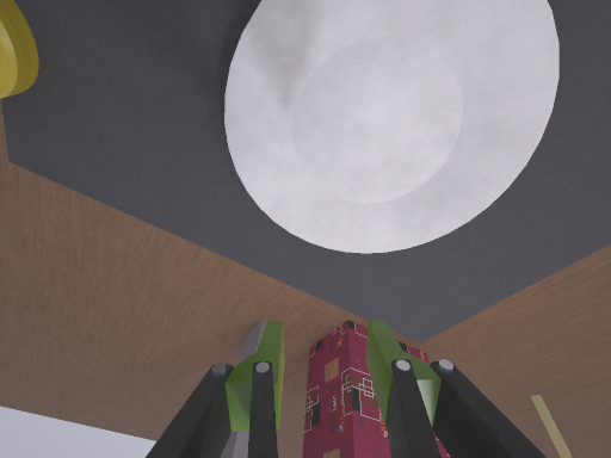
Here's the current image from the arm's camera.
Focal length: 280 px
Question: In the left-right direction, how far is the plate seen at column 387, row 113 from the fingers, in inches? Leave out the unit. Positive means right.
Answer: 1.9

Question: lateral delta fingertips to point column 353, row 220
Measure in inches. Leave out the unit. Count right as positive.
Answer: 1.4

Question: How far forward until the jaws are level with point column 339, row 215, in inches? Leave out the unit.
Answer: 5.2

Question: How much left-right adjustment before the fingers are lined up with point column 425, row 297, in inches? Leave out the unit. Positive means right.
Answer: 5.2

